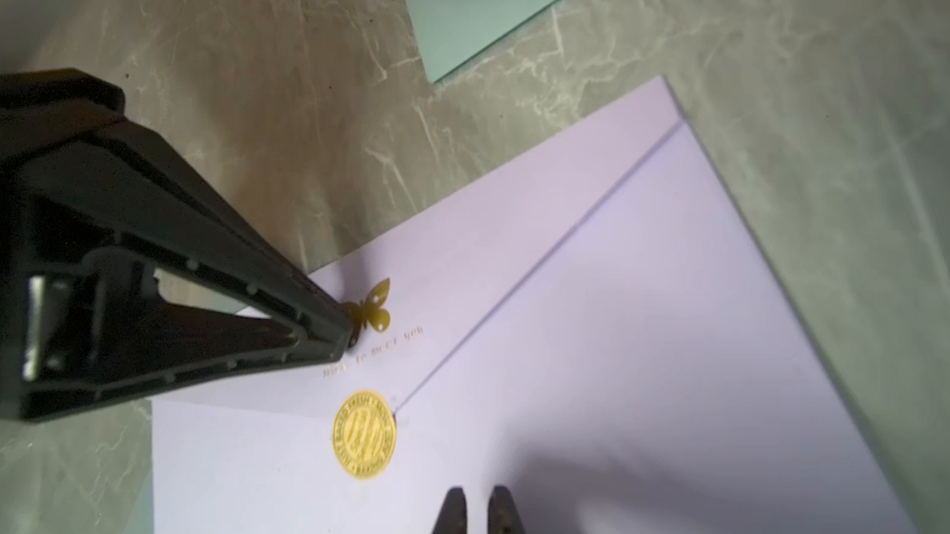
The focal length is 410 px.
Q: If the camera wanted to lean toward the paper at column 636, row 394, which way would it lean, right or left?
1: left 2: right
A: 2
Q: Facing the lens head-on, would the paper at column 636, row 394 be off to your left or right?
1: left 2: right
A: 1
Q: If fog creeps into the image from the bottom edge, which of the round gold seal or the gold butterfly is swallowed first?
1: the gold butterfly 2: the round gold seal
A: 2
